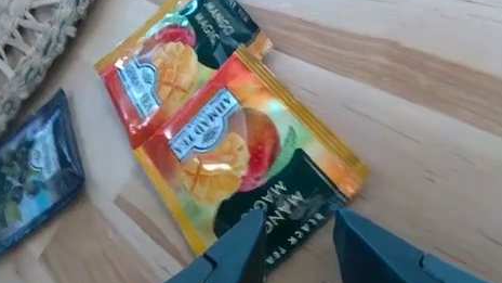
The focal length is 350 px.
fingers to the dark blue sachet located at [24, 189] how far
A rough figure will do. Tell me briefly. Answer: Roughly 15 centimetres.
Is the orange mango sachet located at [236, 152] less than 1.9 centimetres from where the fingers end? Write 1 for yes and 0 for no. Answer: 0
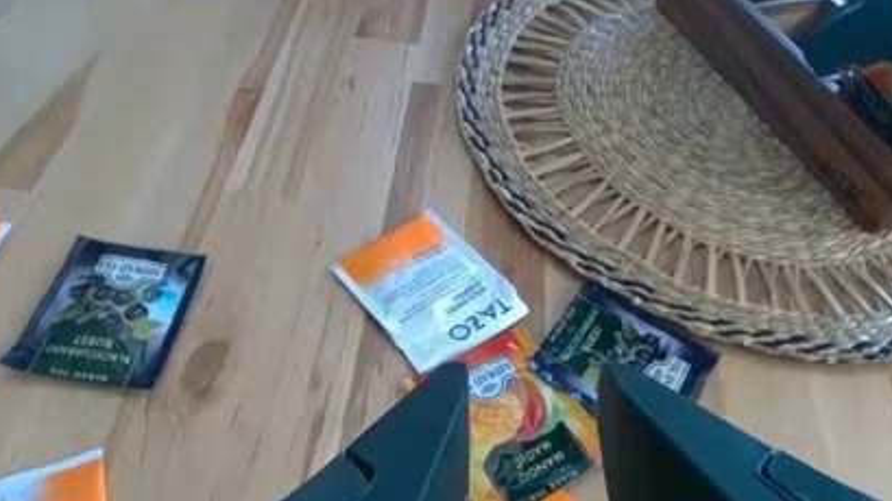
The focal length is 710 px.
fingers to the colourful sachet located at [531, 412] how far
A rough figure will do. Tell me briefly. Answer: Roughly 21 centimetres.
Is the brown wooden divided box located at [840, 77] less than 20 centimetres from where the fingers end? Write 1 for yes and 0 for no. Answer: 0
